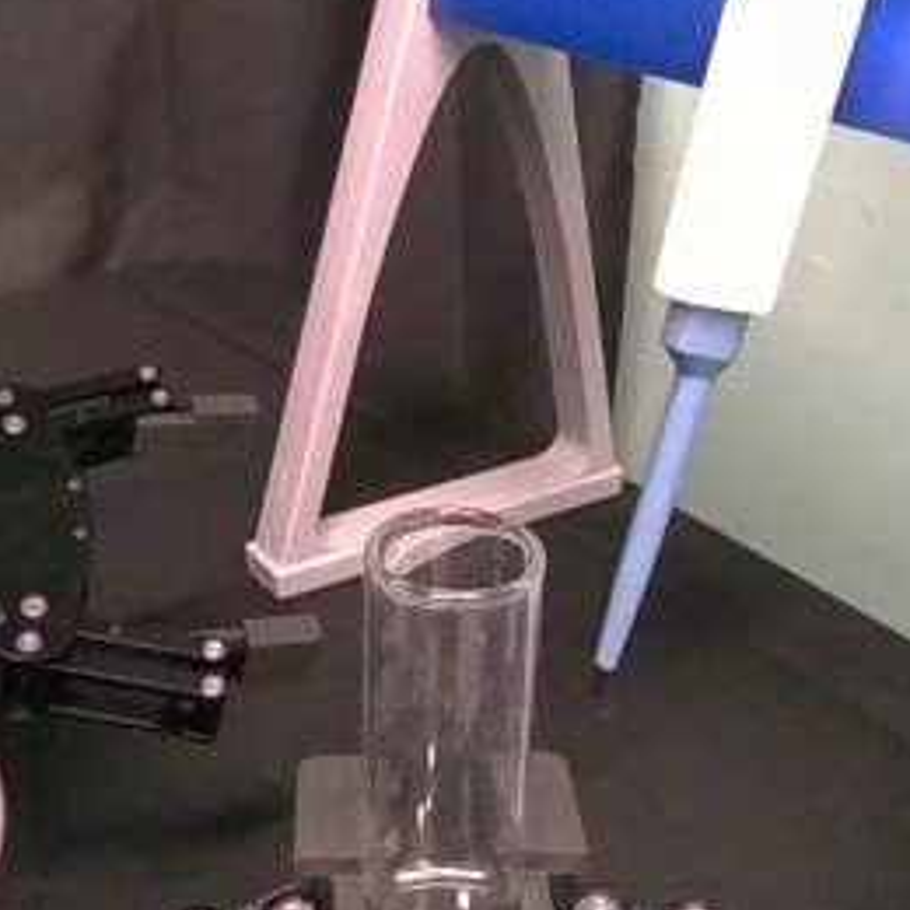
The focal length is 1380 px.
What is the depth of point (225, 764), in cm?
42.6
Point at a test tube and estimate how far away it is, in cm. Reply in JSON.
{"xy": [442, 796], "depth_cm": 14.3}
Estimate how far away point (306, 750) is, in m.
0.435
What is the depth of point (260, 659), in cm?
33.2
